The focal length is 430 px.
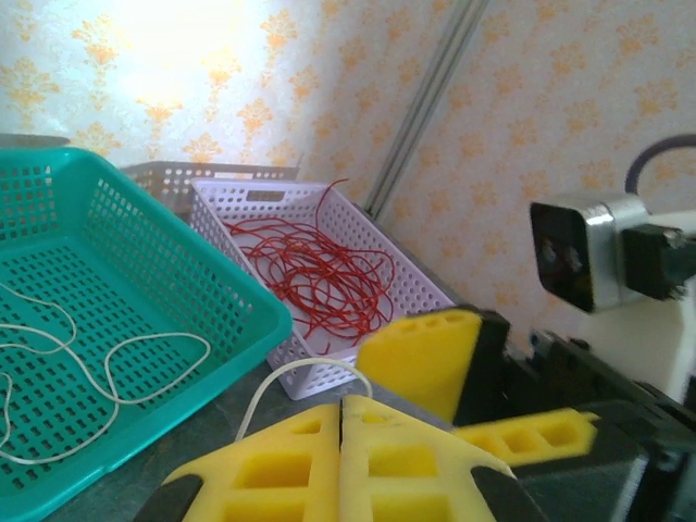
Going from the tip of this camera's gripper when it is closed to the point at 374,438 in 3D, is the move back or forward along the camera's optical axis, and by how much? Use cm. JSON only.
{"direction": "back", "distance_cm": 2.2}

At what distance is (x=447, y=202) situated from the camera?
843 mm

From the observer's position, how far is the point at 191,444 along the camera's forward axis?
377 millimetres

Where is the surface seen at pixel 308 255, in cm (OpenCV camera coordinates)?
(-5.4, -1.1, 67.1)

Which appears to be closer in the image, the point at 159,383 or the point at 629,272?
the point at 629,272

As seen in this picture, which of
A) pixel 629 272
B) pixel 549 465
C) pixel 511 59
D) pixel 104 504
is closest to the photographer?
pixel 549 465

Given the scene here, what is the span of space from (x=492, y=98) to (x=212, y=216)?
53.2 centimetres

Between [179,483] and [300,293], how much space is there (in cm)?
54.3

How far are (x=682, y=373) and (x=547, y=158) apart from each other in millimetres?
628

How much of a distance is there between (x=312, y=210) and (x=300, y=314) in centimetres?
24.3

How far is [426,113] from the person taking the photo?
829mm

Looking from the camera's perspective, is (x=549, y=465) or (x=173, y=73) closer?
(x=549, y=465)

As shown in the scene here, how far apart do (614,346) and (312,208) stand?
2.004 feet

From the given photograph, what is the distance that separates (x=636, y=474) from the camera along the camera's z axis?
10.8cm

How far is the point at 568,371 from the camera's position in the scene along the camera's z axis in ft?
0.558

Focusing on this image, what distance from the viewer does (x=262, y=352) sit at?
0.353 m

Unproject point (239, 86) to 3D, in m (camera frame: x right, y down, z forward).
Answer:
(-0.145, -0.248, 0.601)

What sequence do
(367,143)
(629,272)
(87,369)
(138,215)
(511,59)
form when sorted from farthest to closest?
1. (367,143)
2. (511,59)
3. (138,215)
4. (87,369)
5. (629,272)

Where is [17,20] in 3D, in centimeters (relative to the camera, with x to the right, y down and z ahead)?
(-31.8, -23.7, 41.7)

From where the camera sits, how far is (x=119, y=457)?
0.249 meters

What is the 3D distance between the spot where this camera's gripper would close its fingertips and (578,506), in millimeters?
67

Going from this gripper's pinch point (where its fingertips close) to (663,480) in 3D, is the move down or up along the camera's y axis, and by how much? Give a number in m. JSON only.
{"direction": "down", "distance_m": 0.025}

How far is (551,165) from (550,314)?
249 millimetres

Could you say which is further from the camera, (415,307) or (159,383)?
(415,307)

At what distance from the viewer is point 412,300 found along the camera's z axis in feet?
2.034

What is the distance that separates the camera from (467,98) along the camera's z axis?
30.85 inches

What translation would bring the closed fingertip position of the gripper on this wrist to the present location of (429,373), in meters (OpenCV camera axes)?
(0.041, 0.020, 0.115)
